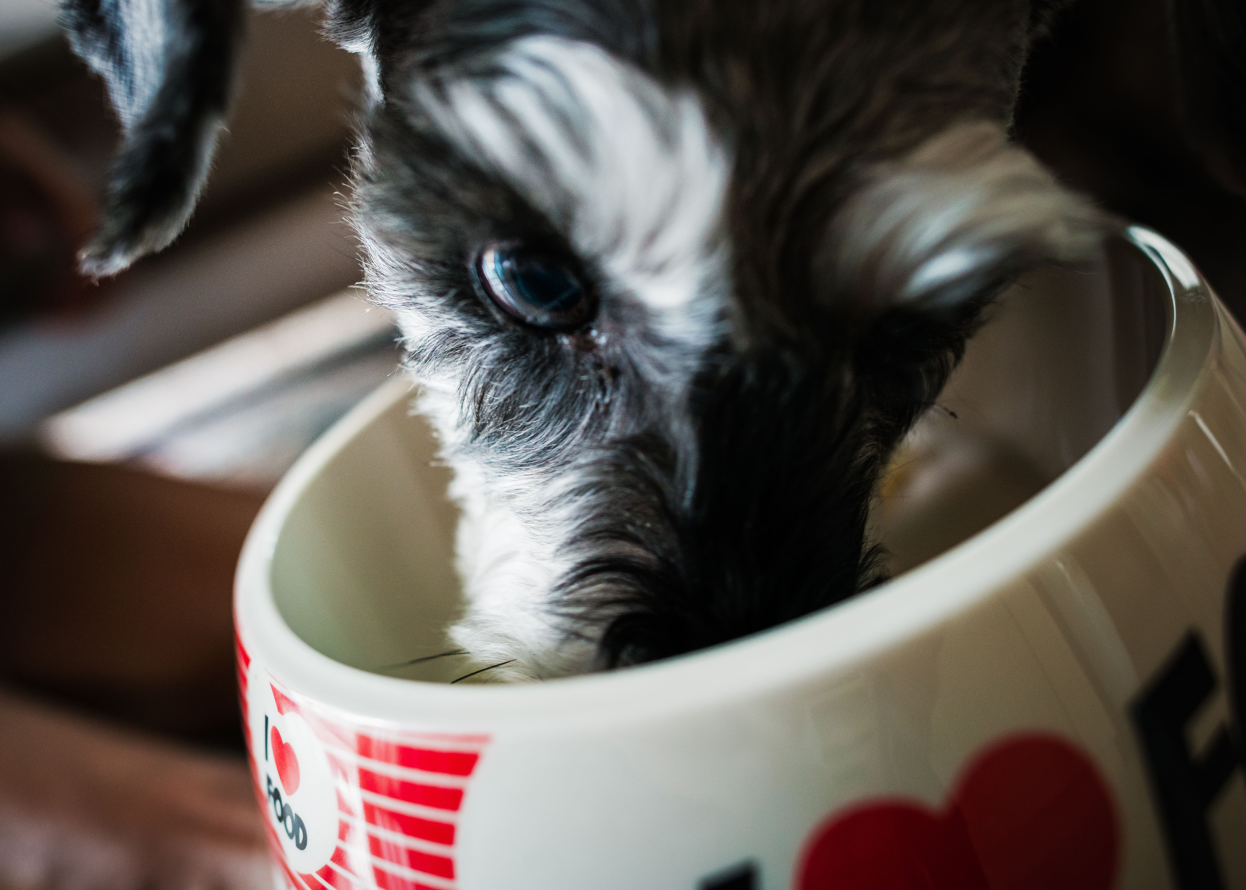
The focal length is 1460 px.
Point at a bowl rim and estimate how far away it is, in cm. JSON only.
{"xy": [773, 645], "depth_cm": 19.2}
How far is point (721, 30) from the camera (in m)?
0.239
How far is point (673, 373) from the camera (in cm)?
26.6
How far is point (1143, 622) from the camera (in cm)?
19.8
